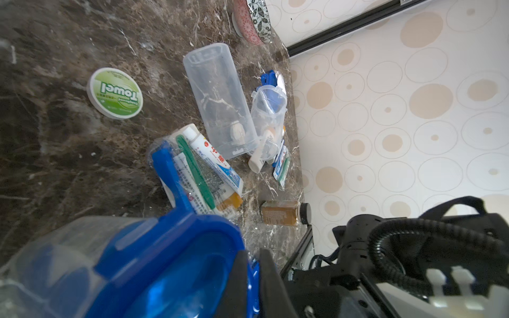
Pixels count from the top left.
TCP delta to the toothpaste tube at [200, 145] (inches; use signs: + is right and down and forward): -2.3, -0.3, 5.1
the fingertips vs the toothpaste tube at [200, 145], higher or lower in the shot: lower
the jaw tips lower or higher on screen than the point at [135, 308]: higher
